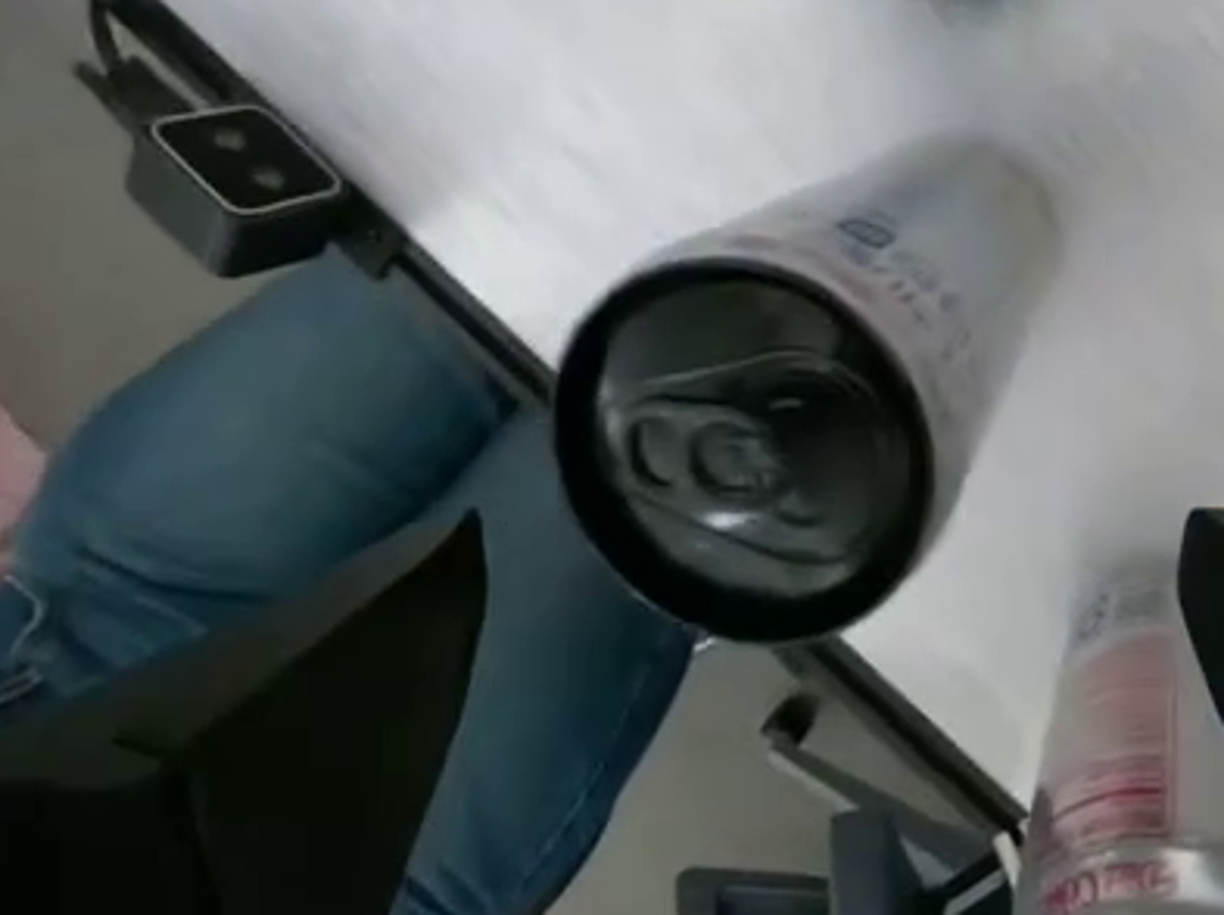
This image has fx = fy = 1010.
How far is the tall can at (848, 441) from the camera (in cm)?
13.2
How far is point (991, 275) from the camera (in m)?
0.170
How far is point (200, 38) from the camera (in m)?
0.345
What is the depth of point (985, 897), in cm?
51.8
